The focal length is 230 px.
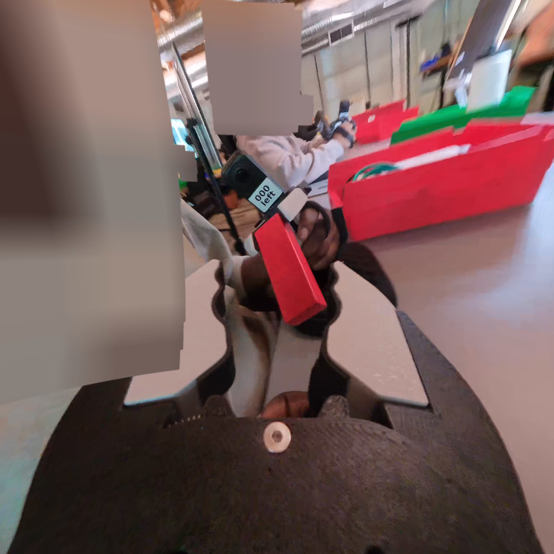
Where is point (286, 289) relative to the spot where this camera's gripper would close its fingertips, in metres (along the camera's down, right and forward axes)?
(0.017, 0.008, 0.028)

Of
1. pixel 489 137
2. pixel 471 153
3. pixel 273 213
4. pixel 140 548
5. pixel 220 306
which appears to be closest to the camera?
pixel 140 548

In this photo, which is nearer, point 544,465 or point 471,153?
point 544,465

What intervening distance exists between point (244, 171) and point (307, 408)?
0.271m

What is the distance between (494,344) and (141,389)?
25.3 centimetres

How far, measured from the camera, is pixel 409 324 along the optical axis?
0.276ft

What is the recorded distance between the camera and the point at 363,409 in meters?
0.066

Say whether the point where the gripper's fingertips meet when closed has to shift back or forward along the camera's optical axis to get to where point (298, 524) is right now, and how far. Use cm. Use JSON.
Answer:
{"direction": "back", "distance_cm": 10.6}

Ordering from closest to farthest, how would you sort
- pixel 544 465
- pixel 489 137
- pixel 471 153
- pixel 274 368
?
pixel 544 465
pixel 274 368
pixel 471 153
pixel 489 137

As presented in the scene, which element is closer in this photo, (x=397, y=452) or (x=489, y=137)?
(x=397, y=452)

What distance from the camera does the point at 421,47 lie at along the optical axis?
15.143ft

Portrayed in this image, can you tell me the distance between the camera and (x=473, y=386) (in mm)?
171

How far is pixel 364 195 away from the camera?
35.2cm

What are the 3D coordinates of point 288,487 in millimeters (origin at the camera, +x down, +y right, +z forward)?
(39, 2, 43)

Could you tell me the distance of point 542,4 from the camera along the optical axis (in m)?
1.840

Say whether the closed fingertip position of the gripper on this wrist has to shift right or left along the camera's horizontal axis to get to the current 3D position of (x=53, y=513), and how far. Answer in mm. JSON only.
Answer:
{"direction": "left", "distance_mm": 40}

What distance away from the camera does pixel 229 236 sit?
229.7cm

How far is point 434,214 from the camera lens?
36.8 centimetres

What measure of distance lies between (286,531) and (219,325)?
55 mm

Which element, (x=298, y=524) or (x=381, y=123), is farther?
(x=381, y=123)

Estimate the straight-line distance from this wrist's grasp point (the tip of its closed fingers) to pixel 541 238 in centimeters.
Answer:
35.0

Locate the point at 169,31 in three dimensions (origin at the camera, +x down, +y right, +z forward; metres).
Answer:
(-3.642, -1.597, 3.445)

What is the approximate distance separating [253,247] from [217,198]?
747 mm

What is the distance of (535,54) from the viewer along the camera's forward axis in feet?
6.205

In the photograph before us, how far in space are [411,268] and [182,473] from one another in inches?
12.87

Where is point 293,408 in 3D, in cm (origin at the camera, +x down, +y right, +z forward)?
(10.3, 1.3, 18.3)
